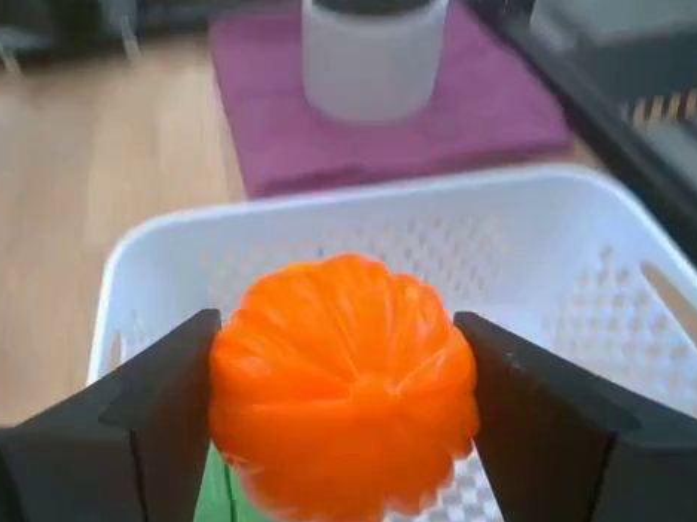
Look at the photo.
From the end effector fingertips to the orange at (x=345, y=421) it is 3 cm.
